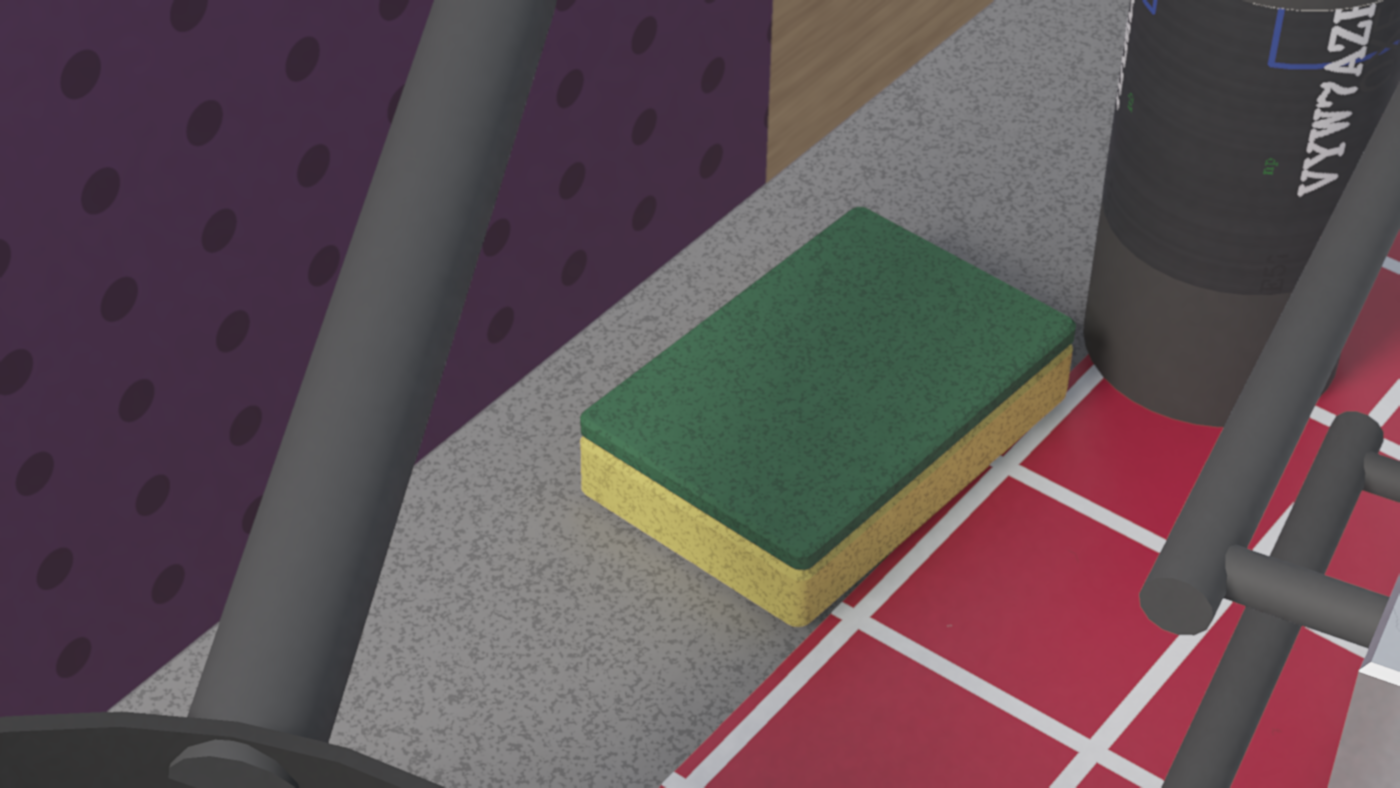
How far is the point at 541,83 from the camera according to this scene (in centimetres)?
110.6

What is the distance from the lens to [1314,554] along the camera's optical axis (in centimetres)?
52.0

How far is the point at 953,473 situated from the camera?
1.973 feet

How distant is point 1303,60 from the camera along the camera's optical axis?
55.8 cm

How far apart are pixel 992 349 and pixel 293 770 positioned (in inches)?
9.64

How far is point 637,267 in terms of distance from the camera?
123.4cm

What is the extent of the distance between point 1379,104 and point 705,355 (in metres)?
0.15

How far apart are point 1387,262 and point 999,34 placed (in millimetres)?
128

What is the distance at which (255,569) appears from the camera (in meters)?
0.43

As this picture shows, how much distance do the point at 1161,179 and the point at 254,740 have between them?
0.27 meters

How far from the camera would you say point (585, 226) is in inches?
46.54

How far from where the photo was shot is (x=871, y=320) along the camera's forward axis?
61.6cm

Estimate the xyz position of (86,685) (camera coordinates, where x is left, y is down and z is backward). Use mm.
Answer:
(231, 110, -1037)

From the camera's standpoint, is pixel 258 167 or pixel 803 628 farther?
pixel 258 167

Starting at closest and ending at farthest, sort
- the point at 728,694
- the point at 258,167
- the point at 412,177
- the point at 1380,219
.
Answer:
the point at 1380,219
the point at 412,177
the point at 728,694
the point at 258,167

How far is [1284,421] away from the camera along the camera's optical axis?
1.343ft

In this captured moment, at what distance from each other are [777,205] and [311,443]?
0.26 meters

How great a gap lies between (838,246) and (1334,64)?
0.13m

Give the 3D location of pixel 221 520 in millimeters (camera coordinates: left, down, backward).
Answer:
(184, 49, -1060)

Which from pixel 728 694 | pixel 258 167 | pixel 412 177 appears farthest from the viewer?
pixel 258 167

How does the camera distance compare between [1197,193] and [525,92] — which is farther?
[1197,193]

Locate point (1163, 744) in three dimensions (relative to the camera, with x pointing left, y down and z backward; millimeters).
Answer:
(-94, 71, -559)
